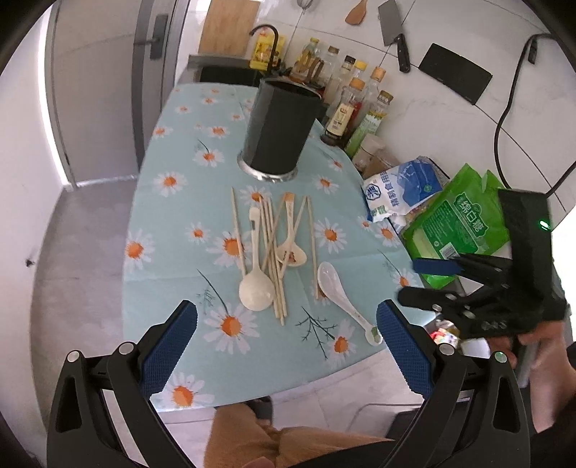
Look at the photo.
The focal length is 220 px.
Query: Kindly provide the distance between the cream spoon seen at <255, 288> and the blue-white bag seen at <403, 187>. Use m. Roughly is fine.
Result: roughly 0.35 m
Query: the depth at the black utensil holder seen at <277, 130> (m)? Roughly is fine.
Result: I'd say 0.31 m.
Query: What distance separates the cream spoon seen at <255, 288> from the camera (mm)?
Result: The depth is 251 mm.
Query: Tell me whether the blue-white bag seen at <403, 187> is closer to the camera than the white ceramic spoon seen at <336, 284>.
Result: No
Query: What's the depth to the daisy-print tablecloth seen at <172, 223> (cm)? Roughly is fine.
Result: It's about 28 cm away.
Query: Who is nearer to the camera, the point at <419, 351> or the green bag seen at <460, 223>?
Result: The point at <419, 351> is nearer the lens.
